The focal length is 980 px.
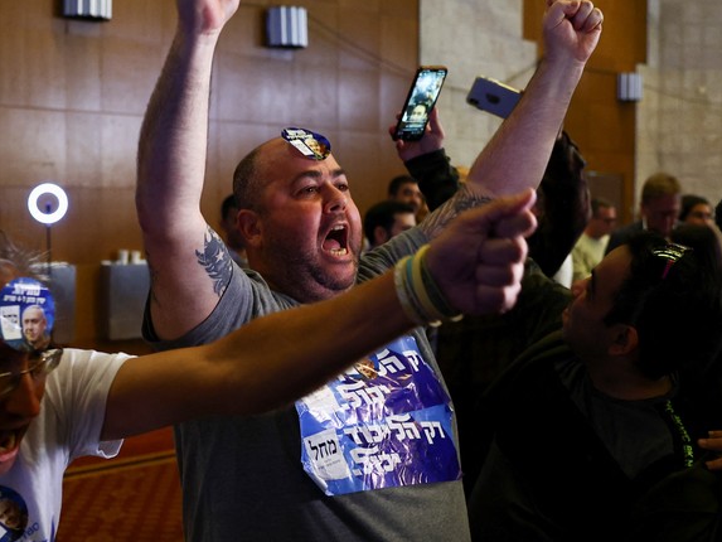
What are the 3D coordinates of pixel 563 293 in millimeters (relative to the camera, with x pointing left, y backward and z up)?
(-487, -2398, -53)

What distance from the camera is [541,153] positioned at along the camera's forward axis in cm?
194

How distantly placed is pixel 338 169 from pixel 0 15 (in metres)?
5.99

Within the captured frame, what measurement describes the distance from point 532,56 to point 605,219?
467 centimetres

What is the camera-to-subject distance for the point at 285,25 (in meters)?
8.46

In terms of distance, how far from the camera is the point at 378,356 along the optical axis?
1.73m

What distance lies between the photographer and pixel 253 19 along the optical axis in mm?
8421

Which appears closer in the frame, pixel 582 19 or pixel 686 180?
pixel 582 19

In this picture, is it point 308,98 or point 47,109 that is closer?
point 47,109

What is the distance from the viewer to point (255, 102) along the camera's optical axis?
8.47m

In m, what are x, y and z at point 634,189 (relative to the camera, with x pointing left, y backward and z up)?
(-3.45, -12.58, 1.03)

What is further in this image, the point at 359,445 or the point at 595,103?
the point at 595,103

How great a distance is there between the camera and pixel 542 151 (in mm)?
1936

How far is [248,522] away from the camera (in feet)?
5.08

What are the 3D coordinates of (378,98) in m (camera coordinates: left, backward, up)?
(-0.17, -9.44, 1.65)

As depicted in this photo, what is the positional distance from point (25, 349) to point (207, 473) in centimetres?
57

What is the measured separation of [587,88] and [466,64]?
2214 millimetres

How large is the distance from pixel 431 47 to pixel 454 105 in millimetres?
639

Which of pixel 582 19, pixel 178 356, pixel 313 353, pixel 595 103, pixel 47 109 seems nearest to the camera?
pixel 313 353

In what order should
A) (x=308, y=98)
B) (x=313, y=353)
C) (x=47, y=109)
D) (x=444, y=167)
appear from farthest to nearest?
(x=308, y=98), (x=47, y=109), (x=444, y=167), (x=313, y=353)

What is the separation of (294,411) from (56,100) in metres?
6.29

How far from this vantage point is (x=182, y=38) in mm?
1317

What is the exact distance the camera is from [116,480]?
536 cm
